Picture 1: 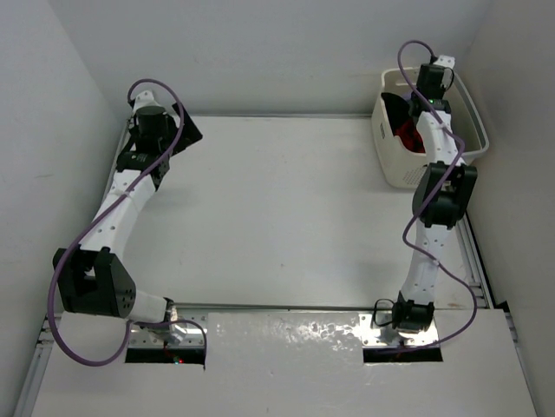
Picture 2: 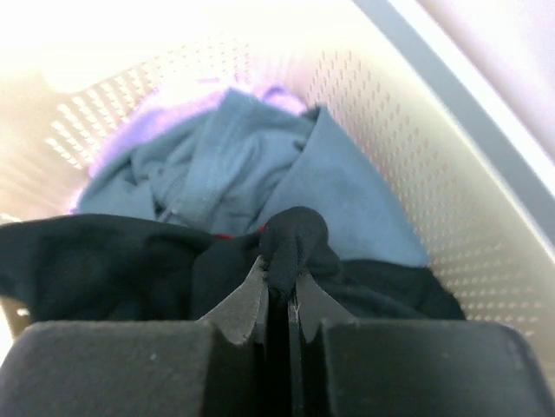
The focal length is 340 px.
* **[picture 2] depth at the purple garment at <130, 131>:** 0.262 m
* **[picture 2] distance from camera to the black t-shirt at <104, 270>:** 0.184 m
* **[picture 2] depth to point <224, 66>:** 0.275 m
